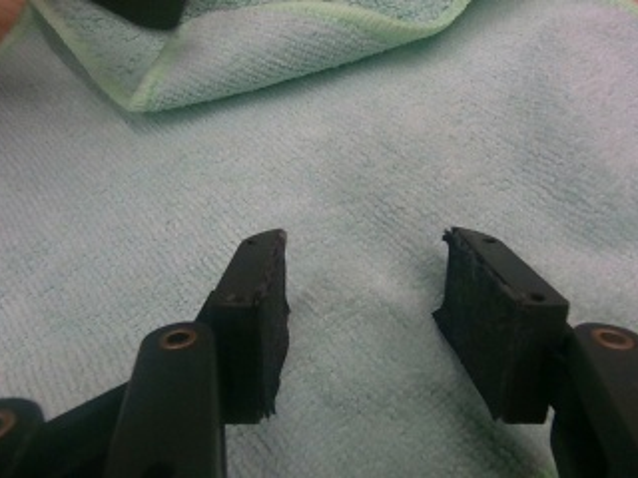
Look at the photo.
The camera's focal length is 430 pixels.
Q1. what is distance of the surface at <254, 239> to the camera
A1. 0.096 metres.

Q2. depth from camera for the surface at <569, 441>
A2. 0.065 metres.

Q3. Give an estimate of the distance between the surface at <457, 415> and the surface at <519, 265>.
A3. 0.032 metres.

Q4. Is it the surface at <12, 345> or the surface at <491, 341> that's closer to the camera?
A4. The surface at <491, 341>.

